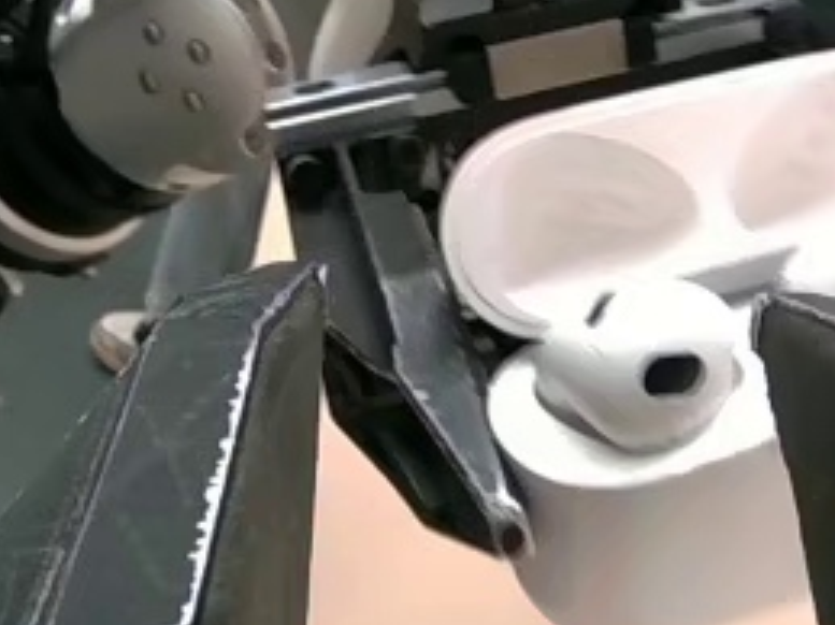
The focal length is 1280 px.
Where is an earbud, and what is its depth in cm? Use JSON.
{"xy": [636, 359], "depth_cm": 11.9}
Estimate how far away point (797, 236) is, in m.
0.14
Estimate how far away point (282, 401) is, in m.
0.08
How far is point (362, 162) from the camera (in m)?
0.16
